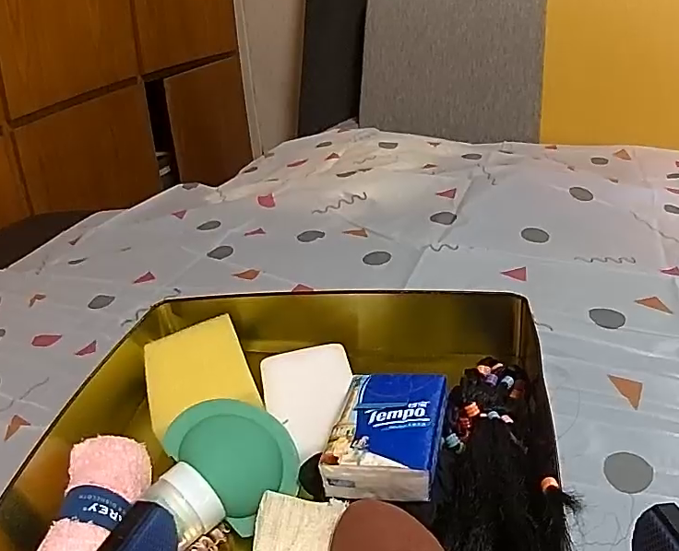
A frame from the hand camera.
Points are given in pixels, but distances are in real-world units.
Please give distance of pixel (162, 538) from pixel (422, 144). A rough figure will do.
Answer:
It's about 85 centimeters.
How far away from the viewer does pixel (279, 296) sit? A rough figure will do.
Answer:
About 41 centimeters.
ok so pixel (422, 144) and pixel (489, 489), which one is further away from the camera in this shot
Answer:
Pixel (422, 144) sits farther back.
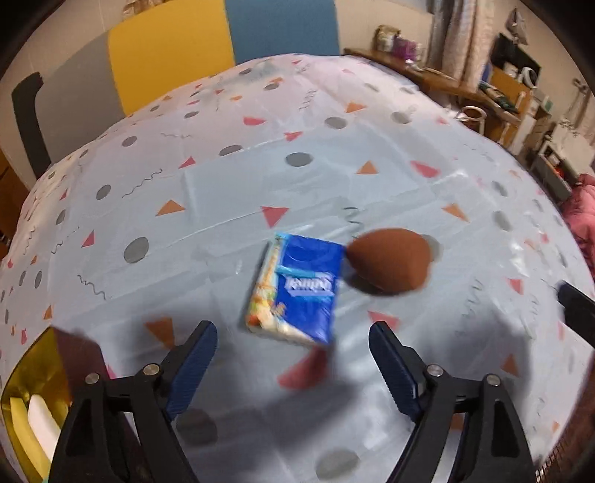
Please give distance of pixel (287, 227) from pixel (213, 204). A rough figure will do.
Answer:
It's about 8 centimeters.
How far away from the viewer does pixel (195, 352) sit? A rough figure will do.
Answer:
About 9 centimeters.
ok so pixel (213, 204) and pixel (430, 305), which one is further away from the camera in this shot
Answer:
Pixel (213, 204) sits farther back.
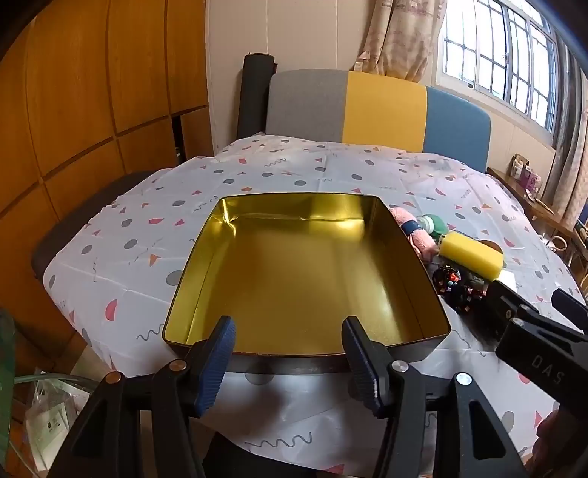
Please give distance of pixel (254, 333) from pixel (411, 98). A rough figure will do.
Answer:
It's about 112 centimeters.
How far away from the viewer does pixel (351, 114) sit? A rough figure will do.
Answer:
About 93 centimeters.
ok so pixel (205, 76) and pixel (254, 333), which one is further away from the camera in this shot
Answer:
Pixel (205, 76) sits farther back.
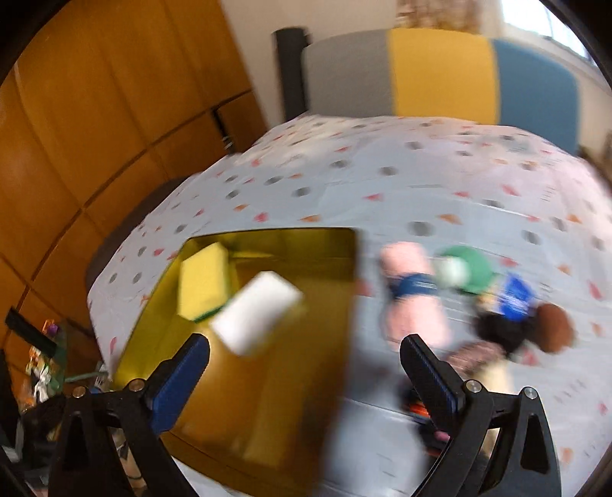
Please give distance of pixel (466, 212) from pixel (384, 402). A rough figure will do.
Answer:
It's about 30 centimeters.
How far away from the viewer does pixel (266, 346) sit? A rough figure will do.
Answer:
About 25 centimeters.
ok so pixel (425, 90) and pixel (384, 402), which one is further away from the camera in this shot
Answer:
Pixel (425, 90) sits farther back.
